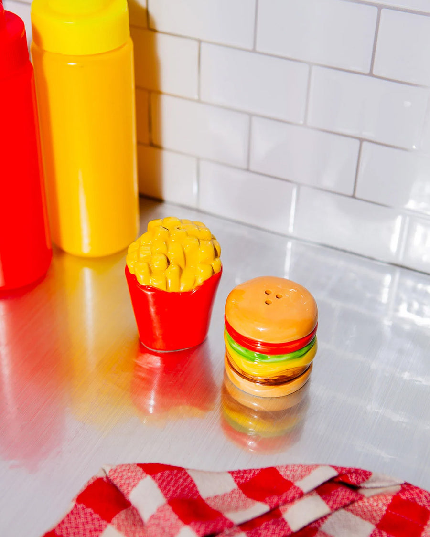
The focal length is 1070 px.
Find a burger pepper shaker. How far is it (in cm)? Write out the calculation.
Location: (270, 336)
Edges: (267, 396), (272, 276)
Span in the image = √((272 − 267)² + (396 − 276)²) = 120 px
Actual span ≈ 6.6 cm
Distance = focal length × actual span / span in the image = 1070 × 6.6 / 120 = 58.9 cm
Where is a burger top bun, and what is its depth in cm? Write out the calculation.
Location: (271, 310)
Edges: (225, 305), (317, 314)
Span in the image = √((317 − 225)² + (314 − 305)²) = 92 px
Actual span ≈ 5.1 cm
Distance = focal length × actual span / span in the image = 1070 × 5.1 / 92 = 59.3 cm
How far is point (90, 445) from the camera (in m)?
0.59
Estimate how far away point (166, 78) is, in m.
0.73
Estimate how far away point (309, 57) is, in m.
0.67
